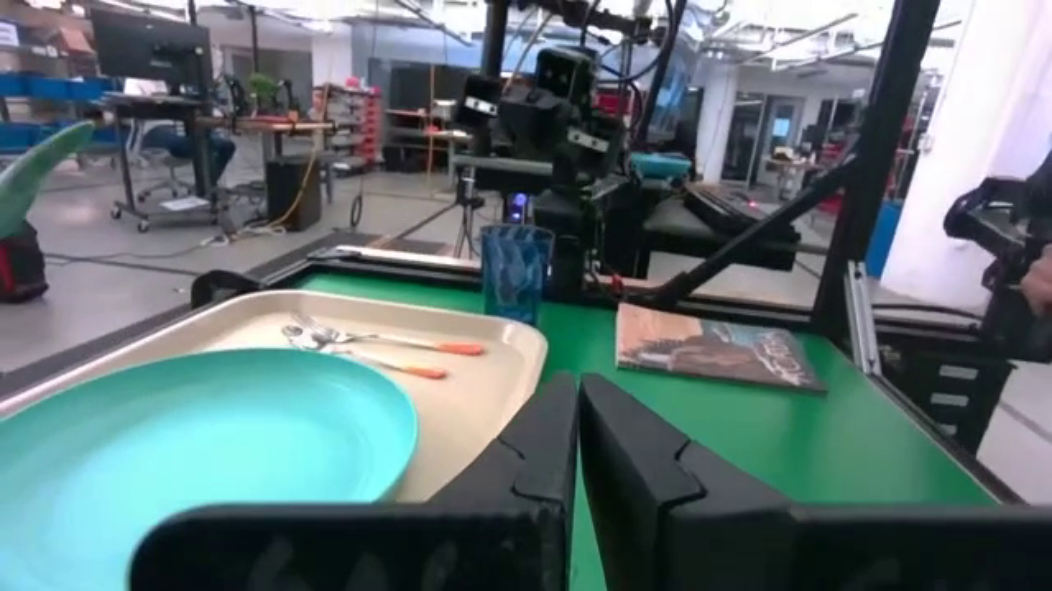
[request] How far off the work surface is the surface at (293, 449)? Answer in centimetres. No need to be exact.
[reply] 2
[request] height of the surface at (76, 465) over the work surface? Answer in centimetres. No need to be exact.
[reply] 3
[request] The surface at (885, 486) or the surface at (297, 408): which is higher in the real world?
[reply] surface at (297, 408)
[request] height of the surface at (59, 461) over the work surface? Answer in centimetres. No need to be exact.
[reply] 3
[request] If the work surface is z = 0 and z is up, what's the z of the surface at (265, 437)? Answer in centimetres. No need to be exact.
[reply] 2
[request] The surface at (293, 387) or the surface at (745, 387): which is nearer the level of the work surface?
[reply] surface at (745, 387)
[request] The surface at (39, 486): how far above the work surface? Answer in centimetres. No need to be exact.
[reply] 3
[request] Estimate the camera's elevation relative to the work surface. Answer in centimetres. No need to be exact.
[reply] 27
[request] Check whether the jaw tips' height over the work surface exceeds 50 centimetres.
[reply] no
